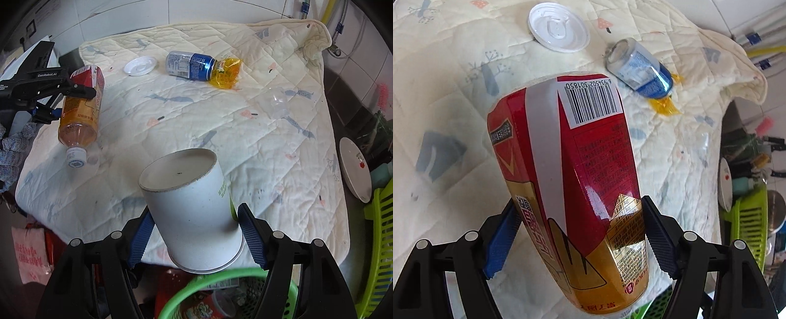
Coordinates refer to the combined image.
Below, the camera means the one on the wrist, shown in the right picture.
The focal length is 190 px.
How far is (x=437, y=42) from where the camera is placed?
4.91 inches

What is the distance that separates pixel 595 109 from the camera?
8.2cm

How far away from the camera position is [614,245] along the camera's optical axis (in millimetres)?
86

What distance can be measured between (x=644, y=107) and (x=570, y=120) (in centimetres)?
27.0

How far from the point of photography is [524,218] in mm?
92

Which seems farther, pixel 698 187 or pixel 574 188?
pixel 698 187

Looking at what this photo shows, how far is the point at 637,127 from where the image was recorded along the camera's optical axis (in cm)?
28.6

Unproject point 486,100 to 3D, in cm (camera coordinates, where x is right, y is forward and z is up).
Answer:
(-9.9, 15.6, 5.6)

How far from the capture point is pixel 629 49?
22.6cm

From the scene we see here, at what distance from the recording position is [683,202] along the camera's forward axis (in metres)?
0.329

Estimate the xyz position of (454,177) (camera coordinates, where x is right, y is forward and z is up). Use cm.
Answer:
(-11.2, 12.8, -1.7)

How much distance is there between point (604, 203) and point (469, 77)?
17.3cm

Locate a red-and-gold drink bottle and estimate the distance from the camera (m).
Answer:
(571,184), 0.076 m

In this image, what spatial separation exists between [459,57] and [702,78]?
43.2 cm

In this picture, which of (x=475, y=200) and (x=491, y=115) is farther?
(x=475, y=200)

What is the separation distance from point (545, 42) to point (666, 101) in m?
0.233

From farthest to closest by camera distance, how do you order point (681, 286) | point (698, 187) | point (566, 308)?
1. point (698, 187)
2. point (566, 308)
3. point (681, 286)

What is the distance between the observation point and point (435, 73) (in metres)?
0.124
